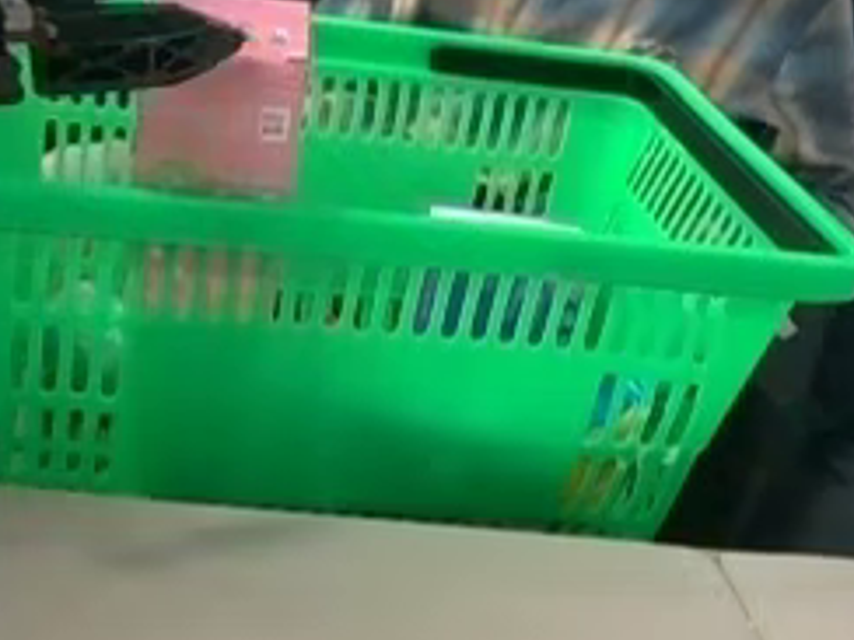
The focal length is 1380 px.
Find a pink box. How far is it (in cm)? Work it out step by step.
Location: (222, 131)
Edges: (169, 87), (301, 103)
Size in the image = sqrt((301 - 169)^2 + (103 - 87)^2) = 133 px
Actual size: about 5.1 cm
Depth = focal length * actual size / size in the image = 1380 * 5.1 / 133 = 52.9 cm
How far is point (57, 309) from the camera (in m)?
0.573
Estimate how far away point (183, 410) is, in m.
0.597
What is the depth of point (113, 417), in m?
0.598
